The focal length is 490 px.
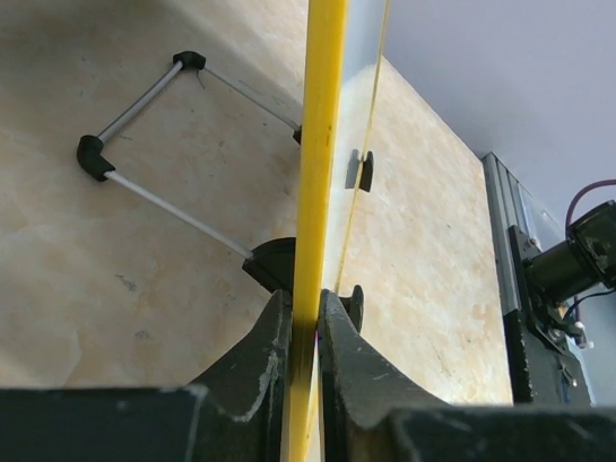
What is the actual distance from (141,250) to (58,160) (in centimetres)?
5.7

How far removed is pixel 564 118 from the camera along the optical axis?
30.75 inches

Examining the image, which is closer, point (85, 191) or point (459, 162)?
point (85, 191)

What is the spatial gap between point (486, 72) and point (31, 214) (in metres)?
0.73

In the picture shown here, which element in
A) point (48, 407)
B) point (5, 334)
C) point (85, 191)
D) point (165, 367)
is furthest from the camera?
point (85, 191)

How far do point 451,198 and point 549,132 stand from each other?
13.14 inches

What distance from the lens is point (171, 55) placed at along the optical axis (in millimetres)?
341

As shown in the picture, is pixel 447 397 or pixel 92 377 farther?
pixel 447 397

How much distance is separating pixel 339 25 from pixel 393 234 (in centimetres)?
35.6

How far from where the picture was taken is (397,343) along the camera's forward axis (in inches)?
13.39

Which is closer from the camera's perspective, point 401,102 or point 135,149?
point 135,149

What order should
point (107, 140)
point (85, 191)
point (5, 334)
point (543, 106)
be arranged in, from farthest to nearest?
point (543, 106) → point (107, 140) → point (85, 191) → point (5, 334)

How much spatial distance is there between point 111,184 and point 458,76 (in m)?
0.68

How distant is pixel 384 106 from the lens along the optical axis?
0.60m

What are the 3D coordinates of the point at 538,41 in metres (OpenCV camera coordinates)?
(0.343, -0.282, 0.729)

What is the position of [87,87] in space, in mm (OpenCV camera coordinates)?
(-122, -79, 268)

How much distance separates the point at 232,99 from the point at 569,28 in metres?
0.59

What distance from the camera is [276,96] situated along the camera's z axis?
41.8 centimetres

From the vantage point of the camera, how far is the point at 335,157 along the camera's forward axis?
99mm

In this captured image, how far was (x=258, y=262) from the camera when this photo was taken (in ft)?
0.87

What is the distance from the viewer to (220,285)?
0.845 ft

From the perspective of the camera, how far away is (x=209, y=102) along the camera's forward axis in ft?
1.13

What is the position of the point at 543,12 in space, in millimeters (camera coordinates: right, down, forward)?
(339, -314, 706)
